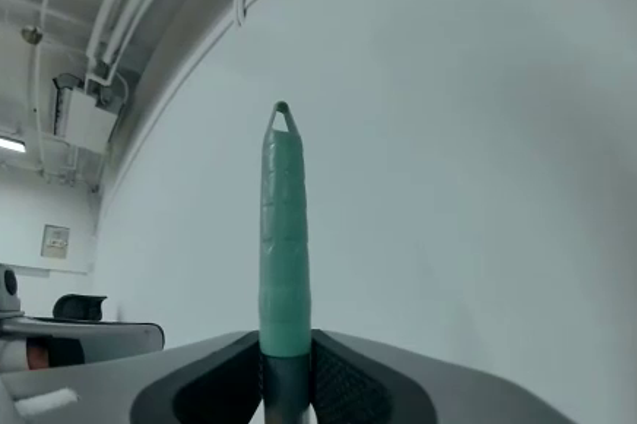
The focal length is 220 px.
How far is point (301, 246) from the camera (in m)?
0.093
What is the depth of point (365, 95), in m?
0.221
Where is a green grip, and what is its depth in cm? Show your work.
Position in the image: (285, 258)
Edges: (260, 229), (306, 229)
Size in the image = 306 − 260 = 46 px
True size ≈ 1.9 cm
Distance from the camera = focal length × true size / size in the image = 220 × 1.9 / 46 = 9.1 cm
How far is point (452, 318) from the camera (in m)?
0.144
